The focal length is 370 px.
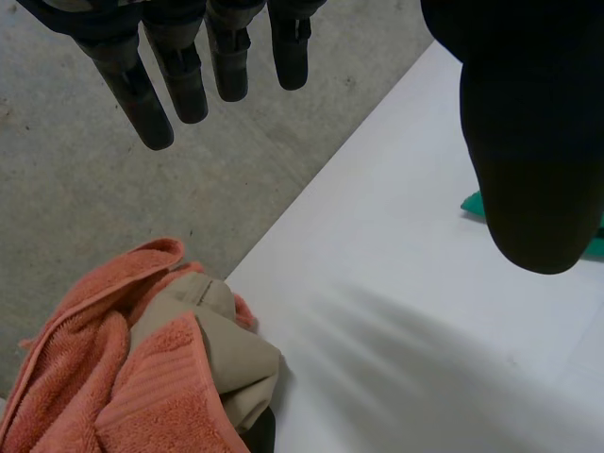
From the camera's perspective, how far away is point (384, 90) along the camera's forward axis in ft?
2.507

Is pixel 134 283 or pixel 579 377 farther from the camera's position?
pixel 134 283

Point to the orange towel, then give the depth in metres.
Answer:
(104, 359), 0.276 metres

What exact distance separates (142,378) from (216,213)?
1.448 feet

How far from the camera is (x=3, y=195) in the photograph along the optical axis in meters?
0.527

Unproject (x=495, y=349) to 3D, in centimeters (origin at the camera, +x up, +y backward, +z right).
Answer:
(-7.2, -22.2, 11.6)

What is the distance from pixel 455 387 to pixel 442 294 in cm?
7.5

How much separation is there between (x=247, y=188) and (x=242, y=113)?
131mm

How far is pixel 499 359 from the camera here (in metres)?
0.216

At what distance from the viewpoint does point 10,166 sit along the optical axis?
1.728ft

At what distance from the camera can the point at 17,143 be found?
0.527 meters

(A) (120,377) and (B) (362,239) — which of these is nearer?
(A) (120,377)

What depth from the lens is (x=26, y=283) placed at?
1.801 feet

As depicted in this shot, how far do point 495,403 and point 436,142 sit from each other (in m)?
0.329

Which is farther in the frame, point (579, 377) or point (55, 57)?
point (55, 57)

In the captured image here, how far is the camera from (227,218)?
2.166ft

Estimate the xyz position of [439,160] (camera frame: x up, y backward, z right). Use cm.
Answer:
(7.8, -41.8, 15.4)

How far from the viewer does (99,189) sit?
0.575m
